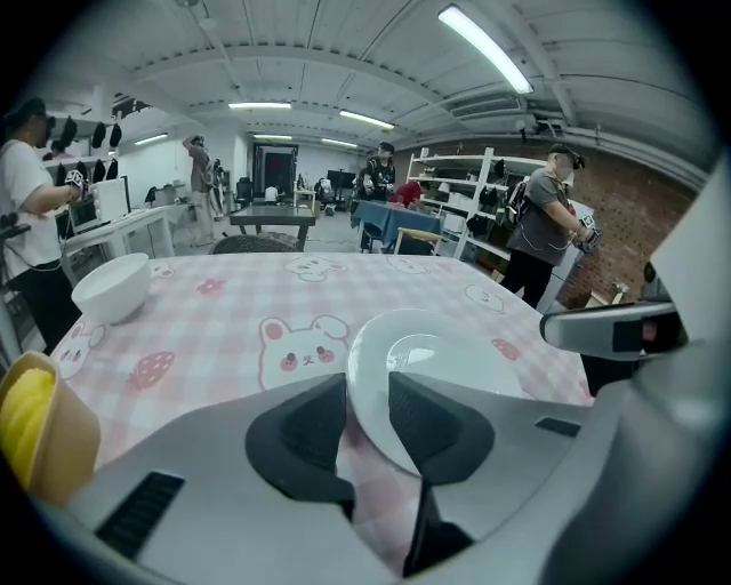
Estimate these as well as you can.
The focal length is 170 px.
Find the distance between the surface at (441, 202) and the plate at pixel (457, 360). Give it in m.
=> 3.37
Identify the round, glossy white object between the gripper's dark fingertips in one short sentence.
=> It is a white plate.
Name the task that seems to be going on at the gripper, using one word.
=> Grasping
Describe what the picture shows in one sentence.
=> A gripper with dark fingertips reaches over a table with a pink checked, bunny-patterned cloth holding white dishware and a tan container of something yellow, while several people stand or work in a large workshop-like room behind it.
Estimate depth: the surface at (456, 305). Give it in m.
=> 0.23
